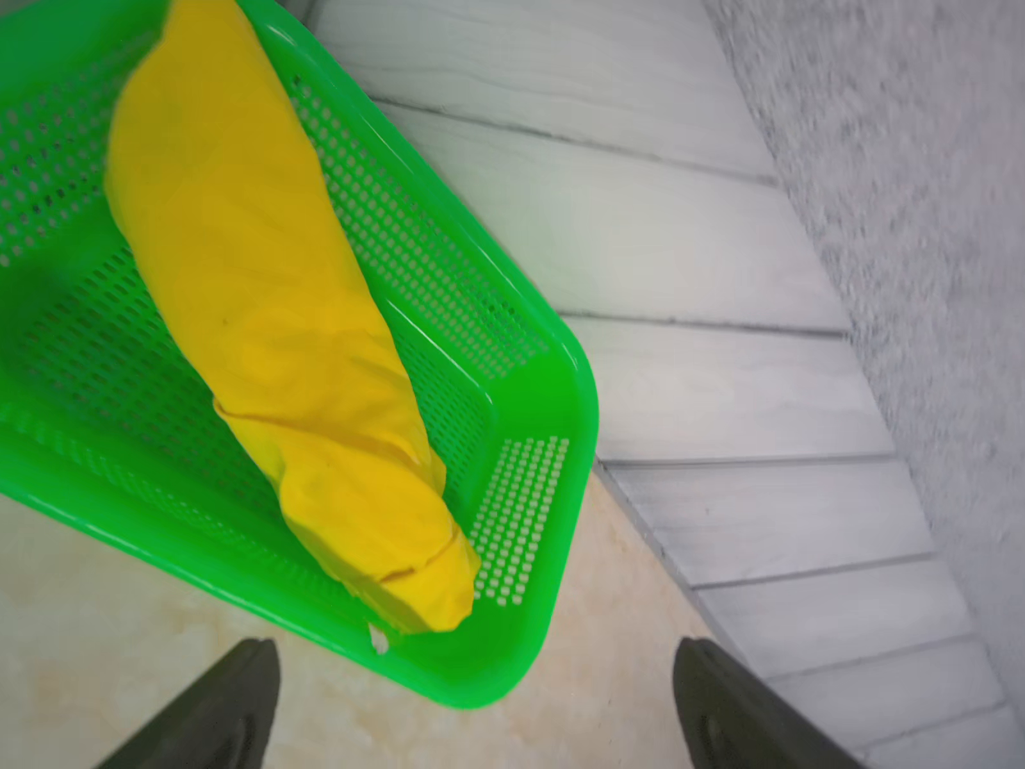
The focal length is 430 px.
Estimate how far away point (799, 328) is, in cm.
31.5
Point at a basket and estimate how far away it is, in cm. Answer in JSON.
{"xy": [559, 532], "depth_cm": 30.9}
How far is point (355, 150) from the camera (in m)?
0.283
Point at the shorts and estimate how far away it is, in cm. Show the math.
Pixel: (266, 319)
Edges: (196, 370), (368, 288)
Apparent size = sqrt((368 - 196)^2 + (370 - 288)^2) = 191 px
True size ≈ 10.5 cm
Distance = focal length * true size / apparent size = 430 * 10.5 / 191 = 23.6 cm
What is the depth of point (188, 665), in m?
0.247
